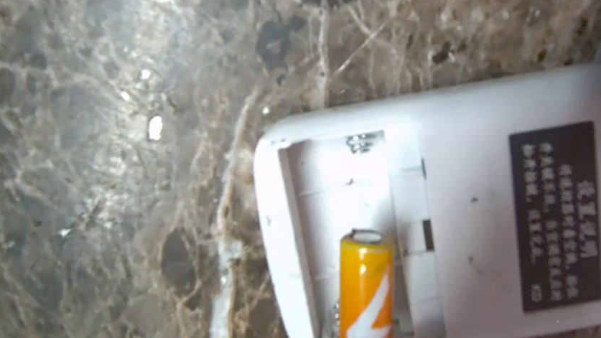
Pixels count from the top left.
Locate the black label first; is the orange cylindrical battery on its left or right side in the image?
Left
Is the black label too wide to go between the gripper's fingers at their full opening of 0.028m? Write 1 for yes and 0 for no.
0
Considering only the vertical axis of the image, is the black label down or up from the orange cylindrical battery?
Up
